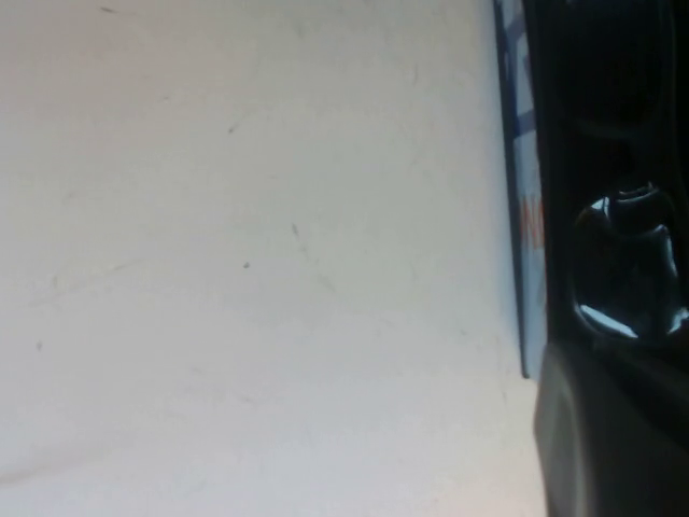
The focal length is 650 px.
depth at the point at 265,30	25.0 cm
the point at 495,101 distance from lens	24.7 cm
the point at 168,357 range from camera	26.2 cm
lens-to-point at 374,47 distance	24.9 cm
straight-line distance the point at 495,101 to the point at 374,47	5.0 cm
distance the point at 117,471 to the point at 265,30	18.4 cm
